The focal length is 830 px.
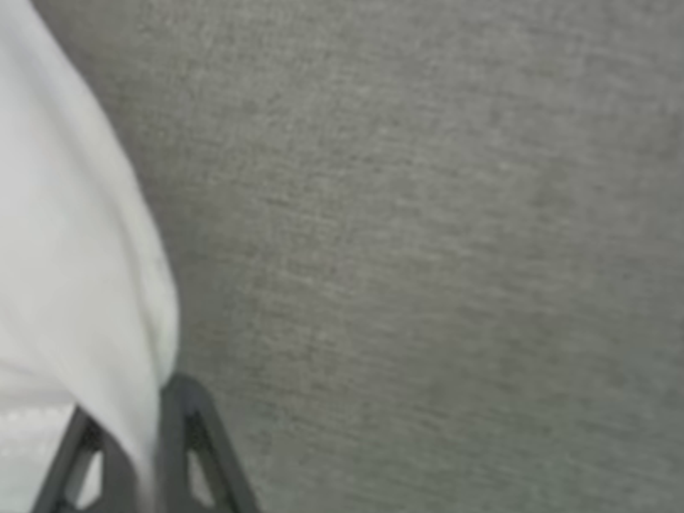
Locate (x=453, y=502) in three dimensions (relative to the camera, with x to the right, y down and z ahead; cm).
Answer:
(1.8, 4.1, 14.2)

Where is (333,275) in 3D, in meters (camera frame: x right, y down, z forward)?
(-0.002, 0.003, 0.147)

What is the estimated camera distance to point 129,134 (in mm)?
150

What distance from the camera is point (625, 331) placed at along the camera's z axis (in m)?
0.147

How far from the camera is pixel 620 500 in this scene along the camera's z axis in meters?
0.143

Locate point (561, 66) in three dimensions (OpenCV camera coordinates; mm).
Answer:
(35, -31, 155)

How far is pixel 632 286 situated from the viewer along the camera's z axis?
0.488 ft

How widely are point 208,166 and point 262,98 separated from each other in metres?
0.015

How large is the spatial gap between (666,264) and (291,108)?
0.066 metres

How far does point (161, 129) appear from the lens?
0.150 m

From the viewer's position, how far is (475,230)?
149mm

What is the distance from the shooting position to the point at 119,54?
0.152 m

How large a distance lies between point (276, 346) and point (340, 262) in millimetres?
18

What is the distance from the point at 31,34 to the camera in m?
0.132

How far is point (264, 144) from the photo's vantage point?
0.151 meters

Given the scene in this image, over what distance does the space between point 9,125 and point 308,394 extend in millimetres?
67

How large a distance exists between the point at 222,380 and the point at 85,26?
7.1cm
